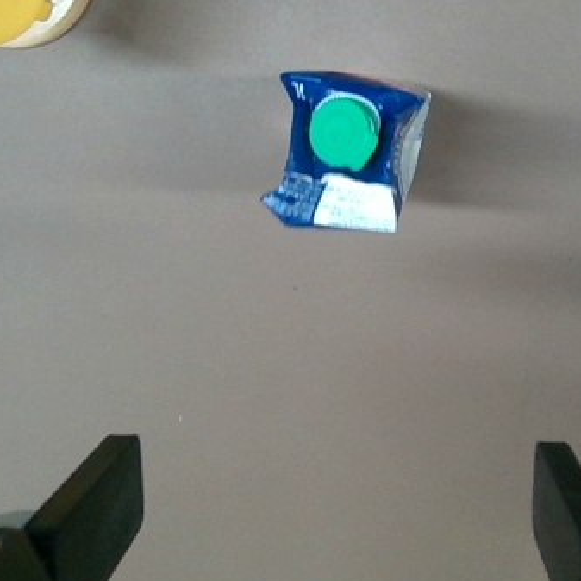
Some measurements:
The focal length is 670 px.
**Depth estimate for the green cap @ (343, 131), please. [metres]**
0.31 metres, roughly.

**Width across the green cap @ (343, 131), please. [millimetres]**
I'd put it at 32 millimetres.

